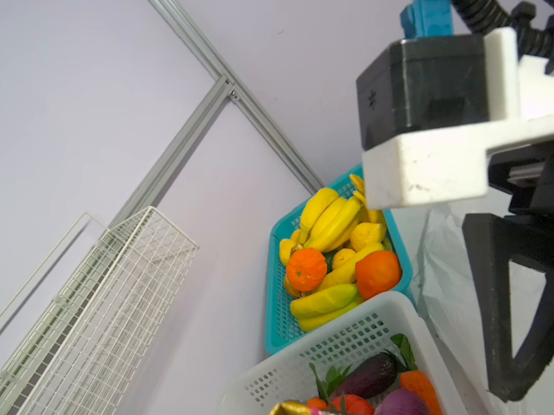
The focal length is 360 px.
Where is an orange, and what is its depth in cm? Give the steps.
Location: (379, 274)
Edge pixels: (356, 282), (398, 263)
Size in the image = sqrt((398 - 356)**2 + (282 - 263)**2) = 46 px
Real size ~ 6.5 cm
Distance = focal length * real size / size in the image = 360 * 6.5 / 46 = 50.9 cm
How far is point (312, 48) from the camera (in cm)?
69.9
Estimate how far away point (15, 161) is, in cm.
50.0
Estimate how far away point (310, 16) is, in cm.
65.9
